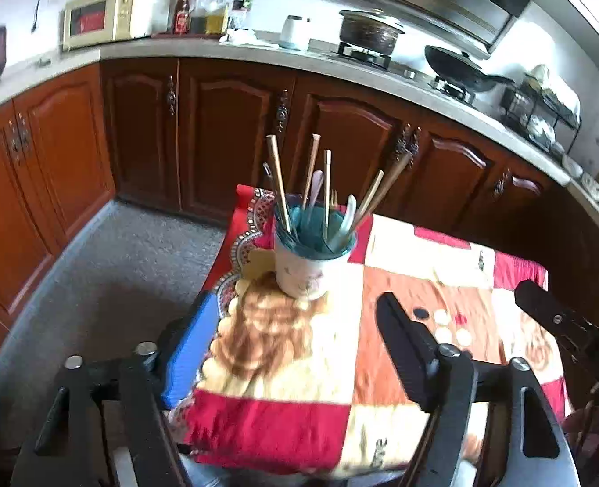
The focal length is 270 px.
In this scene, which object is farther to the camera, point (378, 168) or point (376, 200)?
point (378, 168)

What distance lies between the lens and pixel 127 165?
99.8 centimetres

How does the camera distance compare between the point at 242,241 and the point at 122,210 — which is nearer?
the point at 242,241

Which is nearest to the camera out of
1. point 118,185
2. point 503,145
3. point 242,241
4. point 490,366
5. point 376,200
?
point 490,366

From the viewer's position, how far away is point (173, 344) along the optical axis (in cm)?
8.6

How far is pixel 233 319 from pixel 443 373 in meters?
0.352

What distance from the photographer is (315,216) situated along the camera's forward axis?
1.387ft

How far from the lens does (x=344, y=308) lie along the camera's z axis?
437 mm

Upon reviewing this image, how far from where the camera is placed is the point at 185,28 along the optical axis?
0.800 metres

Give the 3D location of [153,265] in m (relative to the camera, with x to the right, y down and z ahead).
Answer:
(-0.604, 0.097, 1.004)

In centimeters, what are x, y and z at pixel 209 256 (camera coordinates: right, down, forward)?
(-38.2, 5.6, 110.2)

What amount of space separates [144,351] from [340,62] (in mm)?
843

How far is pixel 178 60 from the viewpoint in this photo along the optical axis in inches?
26.55

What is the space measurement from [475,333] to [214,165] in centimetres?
97.6

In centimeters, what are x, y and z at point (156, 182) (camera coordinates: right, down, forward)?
(-62.1, -26.0, 104.1)

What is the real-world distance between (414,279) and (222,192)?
0.806 metres

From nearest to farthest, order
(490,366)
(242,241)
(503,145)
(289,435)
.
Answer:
(490,366), (289,435), (242,241), (503,145)

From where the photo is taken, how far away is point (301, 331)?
0.390m

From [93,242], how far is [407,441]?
52.36 inches

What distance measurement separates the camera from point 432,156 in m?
0.807

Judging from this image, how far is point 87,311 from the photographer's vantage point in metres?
0.768

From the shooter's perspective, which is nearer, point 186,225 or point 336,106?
point 336,106

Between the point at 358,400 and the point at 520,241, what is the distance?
116.8 centimetres
